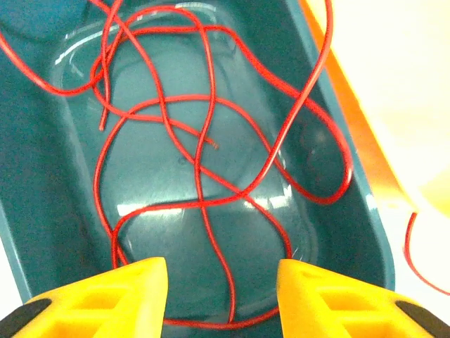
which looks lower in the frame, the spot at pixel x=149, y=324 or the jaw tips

the spot at pixel x=149, y=324

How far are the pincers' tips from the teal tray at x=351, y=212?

about 3.3in

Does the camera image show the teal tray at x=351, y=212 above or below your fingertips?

above

